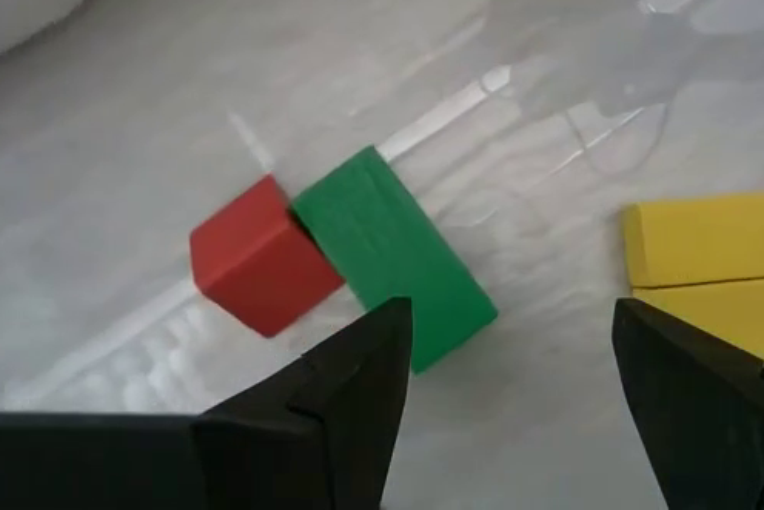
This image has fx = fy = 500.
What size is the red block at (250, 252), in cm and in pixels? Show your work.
Physical size ≈ 3.9 cm
Edge pixels: (220, 212), (298, 316)
Size in the image = sqrt((298 - 220)^2 + (316 - 212)^2) = 130 px
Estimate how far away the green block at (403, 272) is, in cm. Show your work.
Physical size ≈ 5.9 cm
Edge pixels: (329, 173), (458, 344)
Size in the image = sqrt((458 - 329)^2 + (344 - 173)^2) = 214 px
Depth = focal length * physical size / size in the image = 500 * 5.9 / 214 = 13.8 cm
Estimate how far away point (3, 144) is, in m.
0.152
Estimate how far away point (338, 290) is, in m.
0.152
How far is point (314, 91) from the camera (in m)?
0.155
